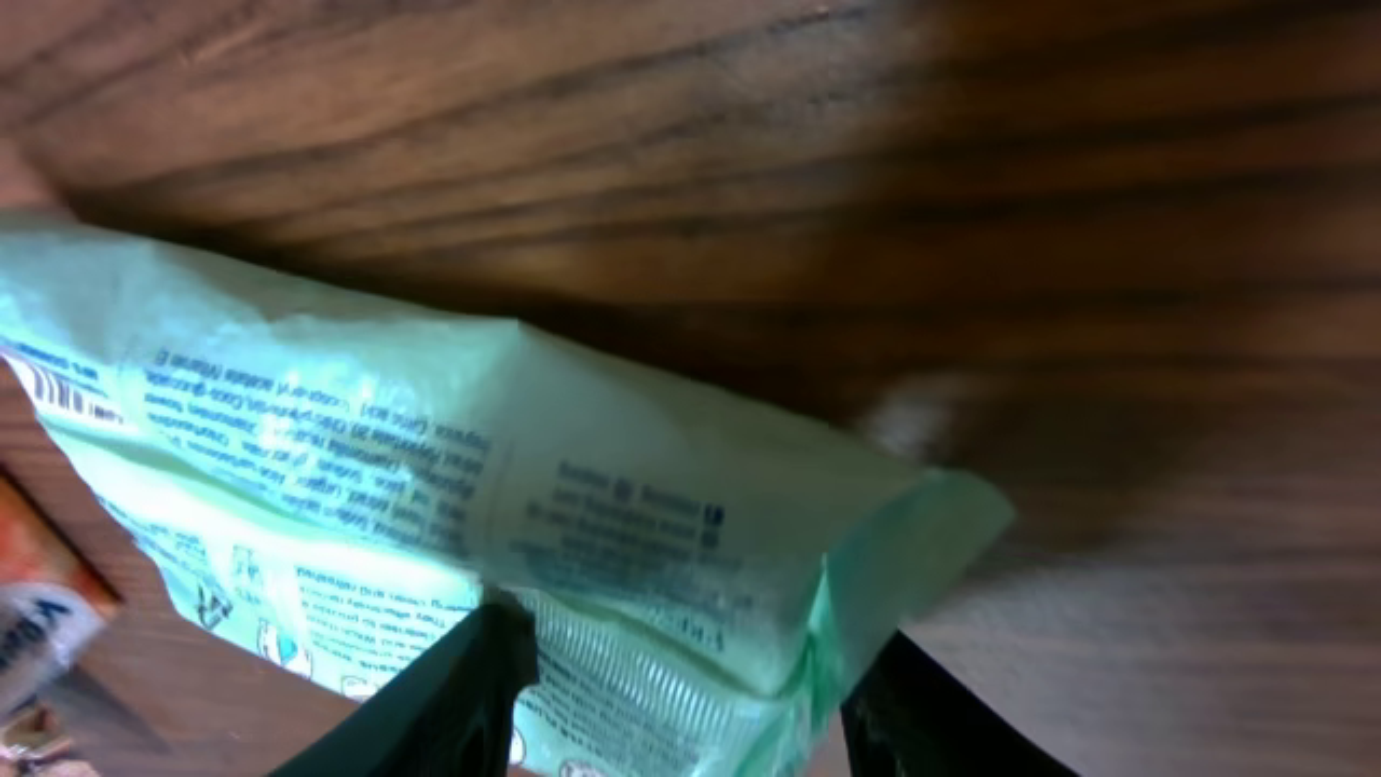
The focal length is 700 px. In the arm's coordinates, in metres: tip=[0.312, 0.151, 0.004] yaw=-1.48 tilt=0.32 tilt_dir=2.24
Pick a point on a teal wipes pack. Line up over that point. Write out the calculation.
Teal wipes pack: at (357, 452)
Spot straight below the gripper: (682, 643)
Error right in the picture ≈ -0.040 m
Error up in the picture ≈ 0.029 m
Picture right, in the arm's axes = (cos(yaw), sin(yaw)) = (cos(-1.48), sin(-1.48)) = (0.091, -0.996)
Picture up, in the arm's axes = (-sin(yaw), cos(yaw)) = (0.996, 0.091)
Move = error right × picture right + error up × picture up = -0.040 × (0.091, -0.996) + 0.029 × (0.996, 0.091) = (0.025, 0.042) m
New position = tip + move = (0.312, 0.151) + (0.025, 0.042) = (0.337, 0.193) m
Distance to move = √(0.025² + 0.042²) = 0.049 m
Lined up already (within 0.02 m)? 0.049 ≥ 0.02, so no
